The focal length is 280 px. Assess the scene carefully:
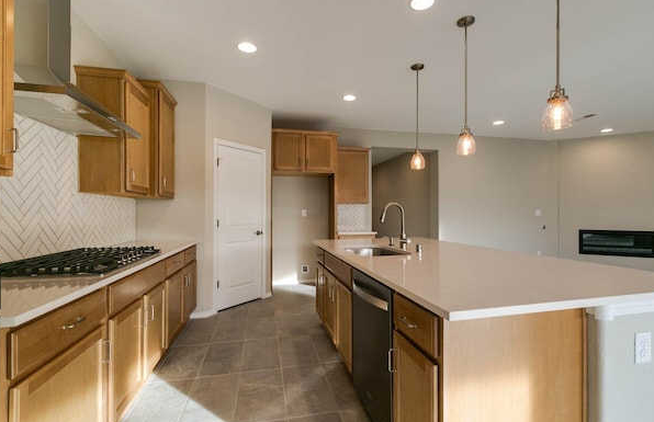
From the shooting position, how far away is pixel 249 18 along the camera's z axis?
2.21 m

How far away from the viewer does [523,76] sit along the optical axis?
3080 mm

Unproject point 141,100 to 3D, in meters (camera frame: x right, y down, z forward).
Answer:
(-1.67, -0.99, 2.60)

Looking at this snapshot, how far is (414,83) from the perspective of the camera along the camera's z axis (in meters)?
3.32

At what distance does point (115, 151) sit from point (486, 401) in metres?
2.83

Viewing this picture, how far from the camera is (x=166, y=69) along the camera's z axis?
3057 millimetres

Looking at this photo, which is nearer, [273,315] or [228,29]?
[228,29]

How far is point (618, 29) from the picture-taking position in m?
2.23

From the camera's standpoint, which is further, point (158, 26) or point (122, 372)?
point (158, 26)

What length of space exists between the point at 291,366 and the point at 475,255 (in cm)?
160

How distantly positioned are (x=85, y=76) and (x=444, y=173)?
529 centimetres

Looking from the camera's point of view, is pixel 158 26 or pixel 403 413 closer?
pixel 403 413

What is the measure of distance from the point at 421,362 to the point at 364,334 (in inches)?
24.2

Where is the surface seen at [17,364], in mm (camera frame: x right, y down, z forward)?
(-982, 490, 920)

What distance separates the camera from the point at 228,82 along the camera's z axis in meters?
3.34

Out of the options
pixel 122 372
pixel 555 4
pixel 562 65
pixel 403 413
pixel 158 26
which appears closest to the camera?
pixel 403 413

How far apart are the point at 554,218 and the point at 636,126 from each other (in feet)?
6.61

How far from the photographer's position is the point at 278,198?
4846 millimetres

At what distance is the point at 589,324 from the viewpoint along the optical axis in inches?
40.3

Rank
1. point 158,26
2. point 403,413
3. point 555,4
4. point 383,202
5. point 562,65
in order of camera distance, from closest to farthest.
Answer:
point 403,413
point 555,4
point 158,26
point 562,65
point 383,202

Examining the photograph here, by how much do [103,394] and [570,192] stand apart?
296 inches

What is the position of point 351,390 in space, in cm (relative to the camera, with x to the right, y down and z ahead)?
(17, 122, 188)

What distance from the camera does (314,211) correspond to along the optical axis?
4.96 metres
